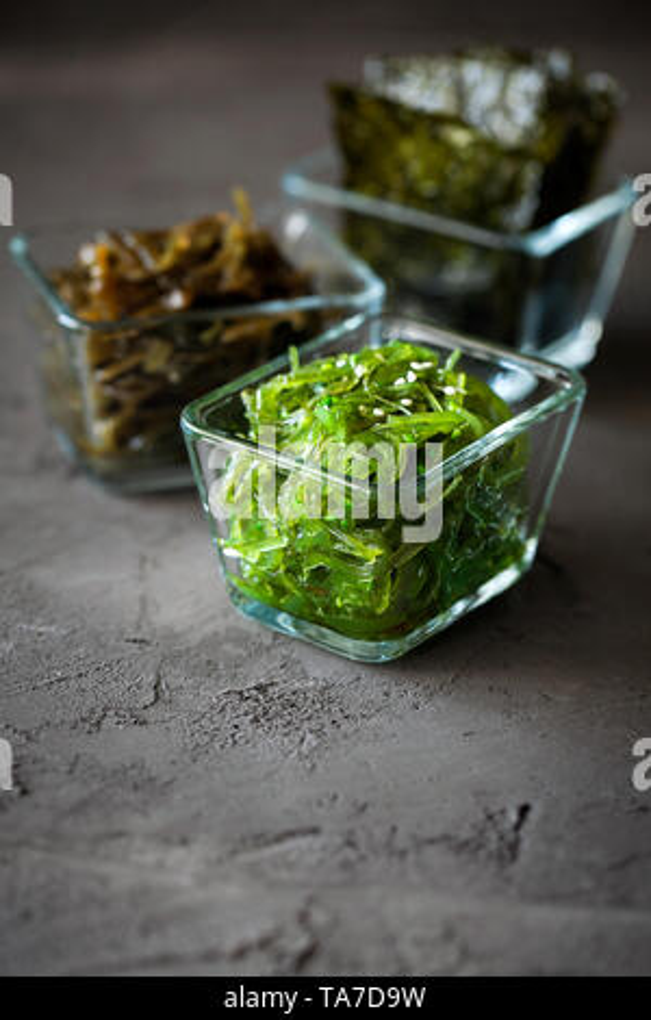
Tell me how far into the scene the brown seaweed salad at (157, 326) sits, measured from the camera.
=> 0.644 m
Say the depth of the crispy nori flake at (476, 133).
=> 0.738 m
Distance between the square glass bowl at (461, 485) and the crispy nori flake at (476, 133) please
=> 0.214 m
